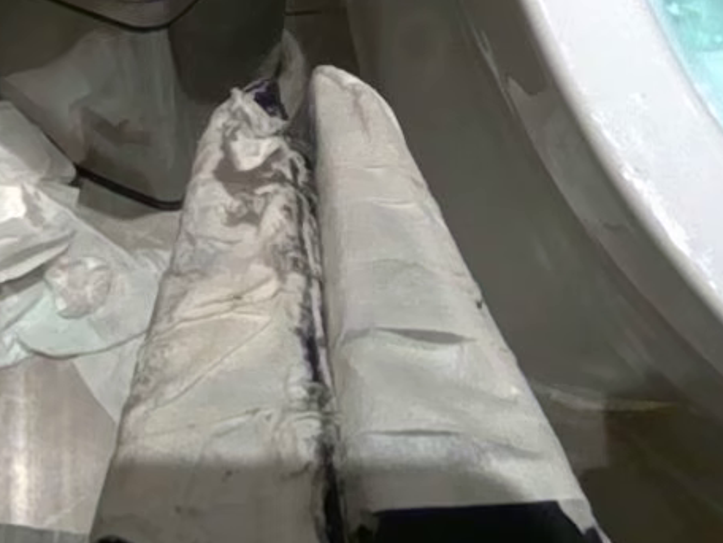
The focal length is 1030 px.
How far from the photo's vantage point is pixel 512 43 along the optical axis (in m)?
0.337

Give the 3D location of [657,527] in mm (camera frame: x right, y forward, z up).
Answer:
(185, 716, -160)

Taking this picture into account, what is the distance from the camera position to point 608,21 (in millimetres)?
331

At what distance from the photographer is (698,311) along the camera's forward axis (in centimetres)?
32.2

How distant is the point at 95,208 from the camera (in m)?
0.728

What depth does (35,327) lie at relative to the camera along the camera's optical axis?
69.1 cm

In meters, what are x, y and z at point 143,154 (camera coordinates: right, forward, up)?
(-0.136, 0.635, 0.073)

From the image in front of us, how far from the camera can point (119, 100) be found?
1.885ft

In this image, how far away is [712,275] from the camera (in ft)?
1.031

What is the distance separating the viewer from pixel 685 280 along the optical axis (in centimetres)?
31.6

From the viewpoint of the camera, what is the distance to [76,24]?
51.6 cm
